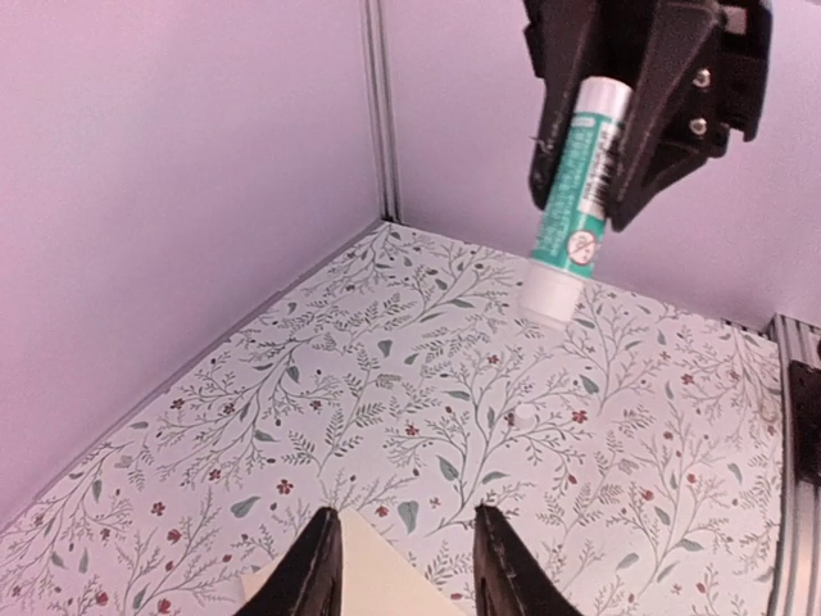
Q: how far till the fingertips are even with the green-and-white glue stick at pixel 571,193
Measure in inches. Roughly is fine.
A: 2 in
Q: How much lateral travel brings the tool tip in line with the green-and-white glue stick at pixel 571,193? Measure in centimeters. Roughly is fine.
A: Right by 4 cm
